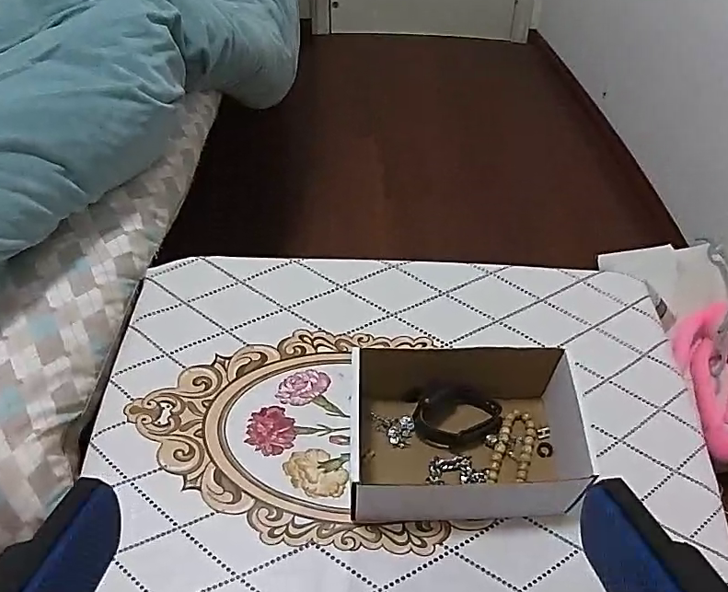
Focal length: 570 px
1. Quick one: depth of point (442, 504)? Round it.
Roughly 15 in.
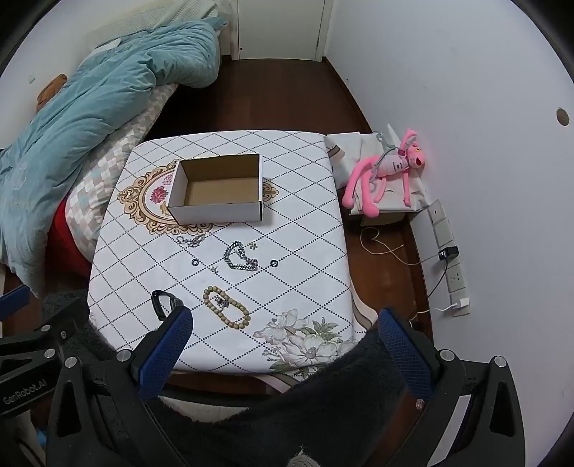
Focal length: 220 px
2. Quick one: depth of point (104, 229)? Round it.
Roughly 16 in.
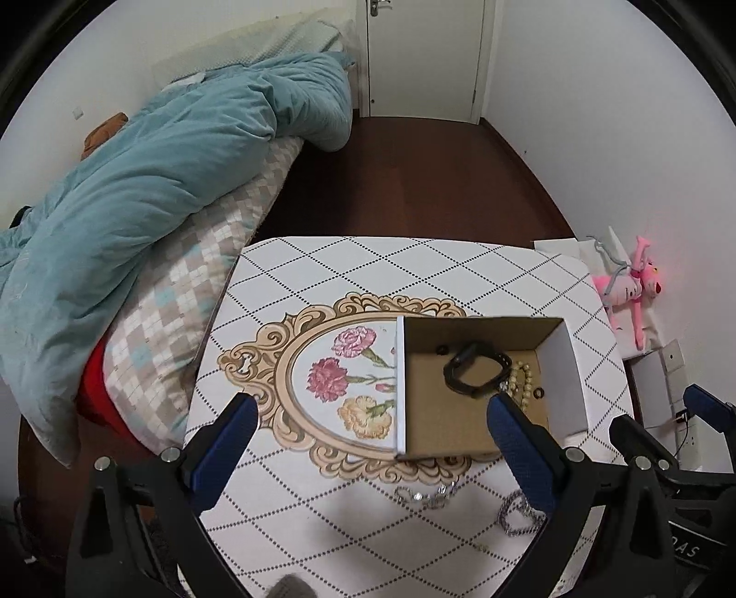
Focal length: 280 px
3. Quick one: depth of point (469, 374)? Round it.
Roughly 11 in.
